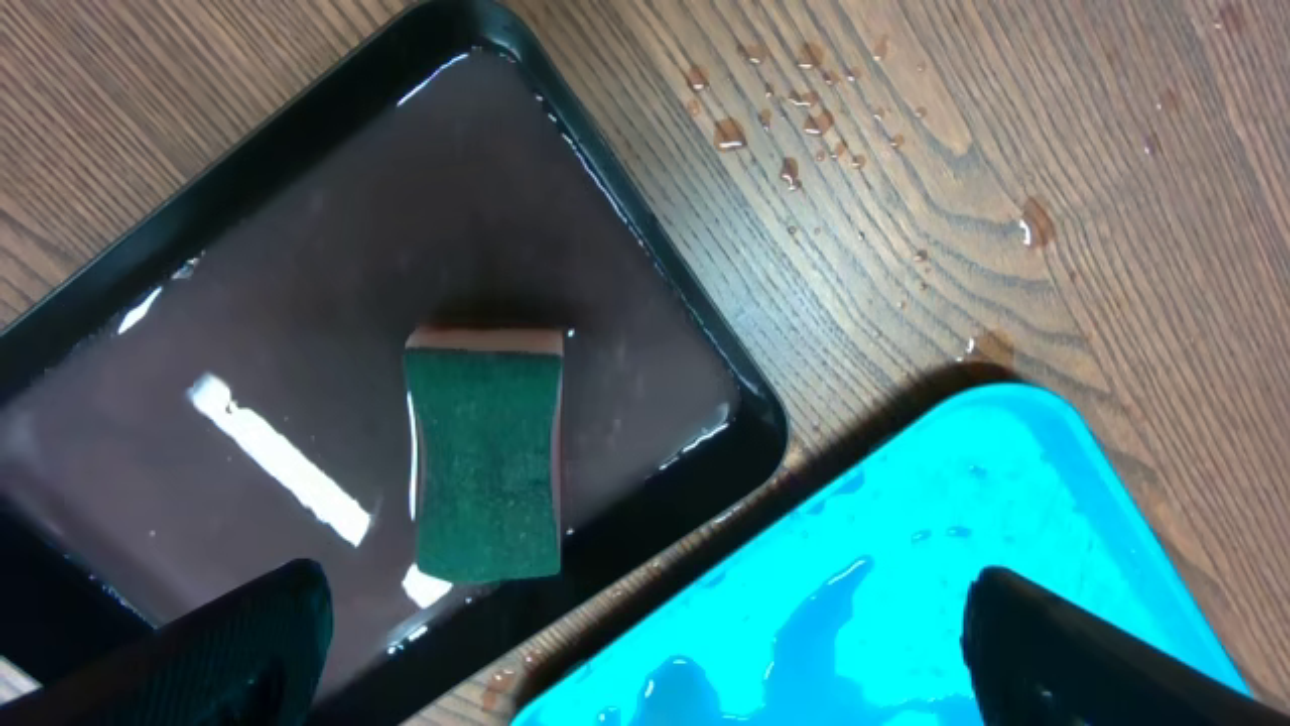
the green sponge breadth: 47 millimeters
closest between the green sponge and the blue plate: The green sponge
the green sponge actual length: 93 millimeters
